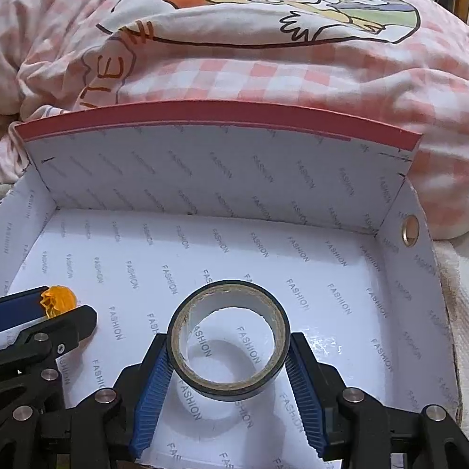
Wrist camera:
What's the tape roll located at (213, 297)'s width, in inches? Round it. 2in
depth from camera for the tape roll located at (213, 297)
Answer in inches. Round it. 5in
